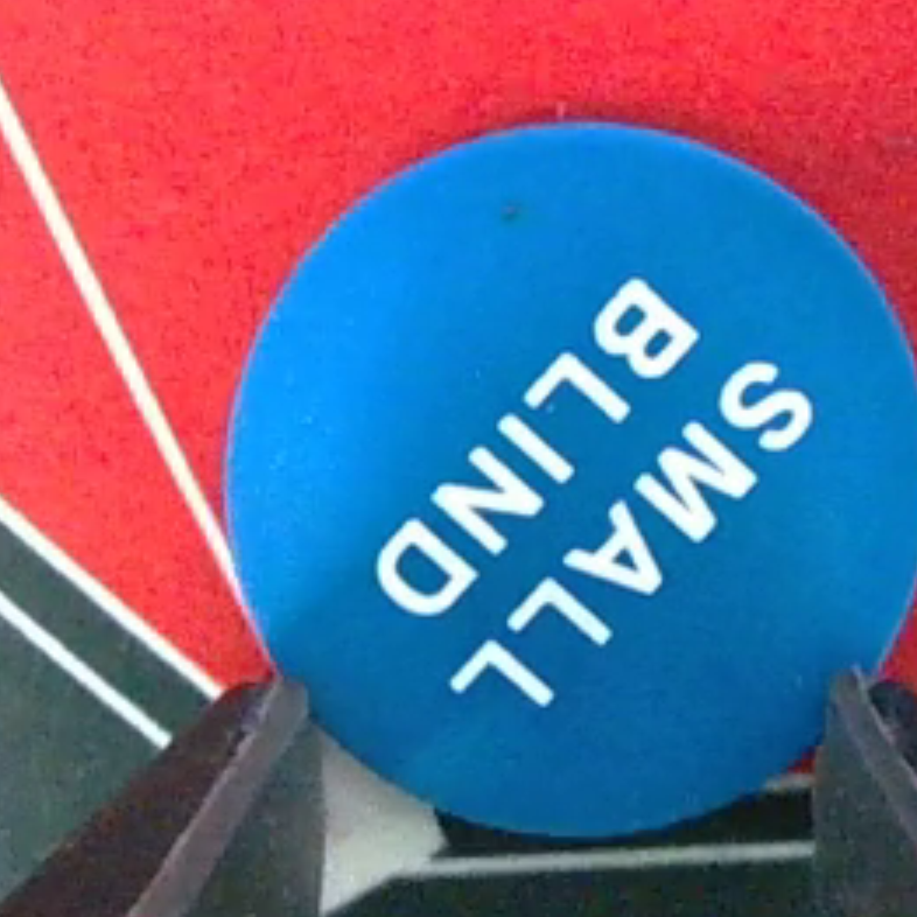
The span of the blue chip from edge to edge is 4.7 cm.
